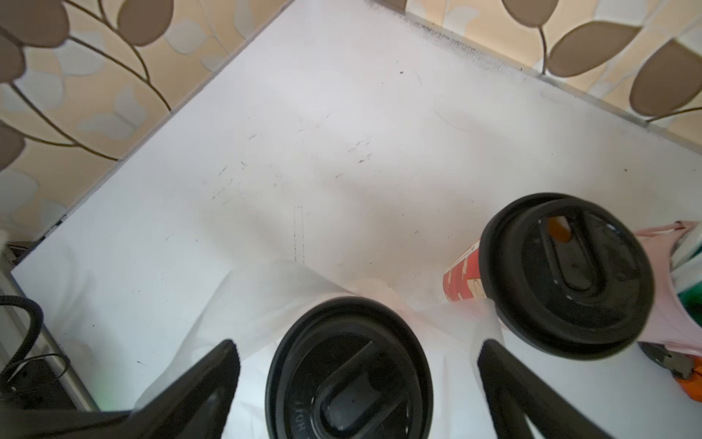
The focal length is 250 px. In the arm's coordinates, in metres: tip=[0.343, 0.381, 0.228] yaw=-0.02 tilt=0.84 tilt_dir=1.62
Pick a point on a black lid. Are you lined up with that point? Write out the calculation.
Black lid: pixel (566, 275)
Going straight down, the gripper lands at: (362, 345)
Gap right in the image ≈ 0.112 m
Gap up in the image ≈ 0.034 m
Image right, in the arm's axes = (cos(yaw), sin(yaw)) = (cos(-0.02), sin(-0.02)) = (1.000, -0.020)
Image up, in the arm's axes = (-sin(yaw), cos(yaw)) = (0.020, 1.000)
Move = gap right * image right + gap up * image up = 0.112 * (1.000, -0.020) + 0.034 * (0.020, 1.000) = (0.113, 0.032) m
Goal = tip + move = (0.343, 0.381) + (0.113, 0.032) = (0.456, 0.413) m
Length of the move = sqrt(0.113^2 + 0.032^2) = 0.117 m
Lined up (within 0.02 m)? 0.117 >= 0.02, so no
